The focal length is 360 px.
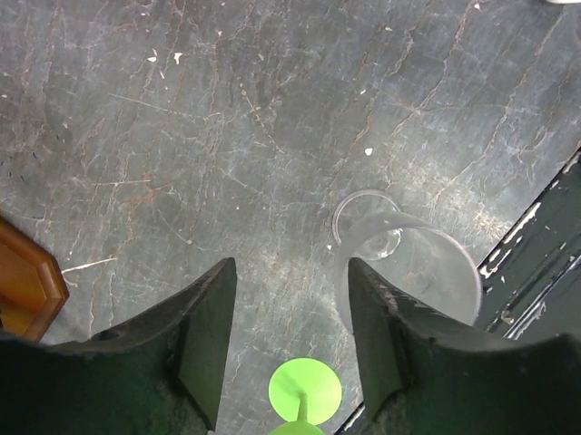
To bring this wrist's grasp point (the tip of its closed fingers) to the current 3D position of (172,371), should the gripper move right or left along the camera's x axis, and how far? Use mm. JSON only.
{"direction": "left", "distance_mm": 22}

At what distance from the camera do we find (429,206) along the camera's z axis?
0.333 m

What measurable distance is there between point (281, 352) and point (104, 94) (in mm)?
312

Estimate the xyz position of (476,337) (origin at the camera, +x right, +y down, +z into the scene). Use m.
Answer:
(0.034, 0.023, 0.067)

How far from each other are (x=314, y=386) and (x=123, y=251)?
0.784 ft

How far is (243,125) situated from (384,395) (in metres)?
0.294

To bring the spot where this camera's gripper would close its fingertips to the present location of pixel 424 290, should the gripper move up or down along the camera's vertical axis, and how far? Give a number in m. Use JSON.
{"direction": "down", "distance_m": 0.052}

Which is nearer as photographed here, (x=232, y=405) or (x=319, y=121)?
(x=319, y=121)

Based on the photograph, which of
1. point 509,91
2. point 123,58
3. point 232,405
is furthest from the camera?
point 232,405

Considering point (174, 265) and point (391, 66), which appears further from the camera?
point (174, 265)

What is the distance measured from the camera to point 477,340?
2.57 inches

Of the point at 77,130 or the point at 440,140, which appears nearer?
the point at 440,140

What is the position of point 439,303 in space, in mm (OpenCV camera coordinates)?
(138, 83, 338)

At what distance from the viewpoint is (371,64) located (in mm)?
324

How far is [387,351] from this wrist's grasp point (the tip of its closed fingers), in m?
0.072

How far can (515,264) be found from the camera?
332 millimetres

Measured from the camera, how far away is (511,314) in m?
0.336

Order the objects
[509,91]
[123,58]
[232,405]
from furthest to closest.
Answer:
[232,405]
[123,58]
[509,91]

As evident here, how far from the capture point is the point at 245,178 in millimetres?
344

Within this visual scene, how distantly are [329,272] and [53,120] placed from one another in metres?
0.315

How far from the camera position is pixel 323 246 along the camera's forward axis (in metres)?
0.345

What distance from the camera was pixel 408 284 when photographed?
34.2 cm

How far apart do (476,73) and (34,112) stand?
16.90 inches

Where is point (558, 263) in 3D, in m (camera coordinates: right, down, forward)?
(0.246, 0.043, 0.327)

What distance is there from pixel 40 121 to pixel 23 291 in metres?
0.174

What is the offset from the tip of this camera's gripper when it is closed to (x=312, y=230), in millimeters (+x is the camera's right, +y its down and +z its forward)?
(18, -6, 195)

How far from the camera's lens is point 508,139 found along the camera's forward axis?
321 mm
